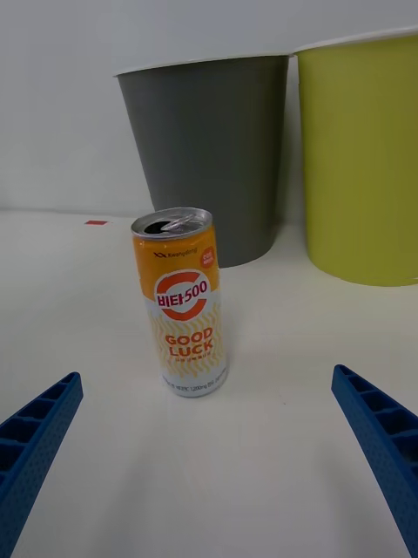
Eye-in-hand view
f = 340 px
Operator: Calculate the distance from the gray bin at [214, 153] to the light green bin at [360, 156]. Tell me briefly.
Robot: Straight line: 14.4 cm.
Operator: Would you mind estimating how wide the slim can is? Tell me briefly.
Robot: 4.8 cm wide.
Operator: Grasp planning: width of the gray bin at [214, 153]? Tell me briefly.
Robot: Looks like 16.8 cm.
